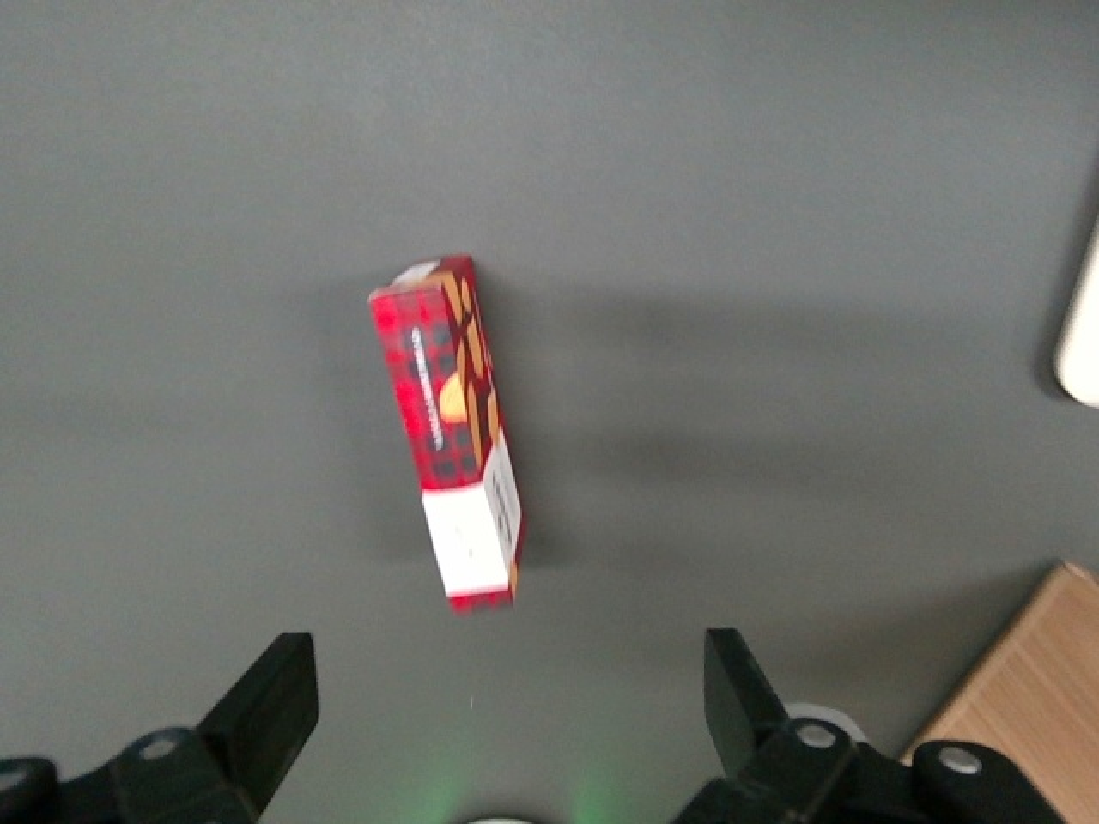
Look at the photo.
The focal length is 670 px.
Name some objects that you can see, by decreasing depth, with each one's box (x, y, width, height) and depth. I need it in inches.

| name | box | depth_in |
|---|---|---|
| wooden block | [908, 563, 191, 261] | 20.2 |
| red and white box | [369, 256, 155, 353] | 14.6 |

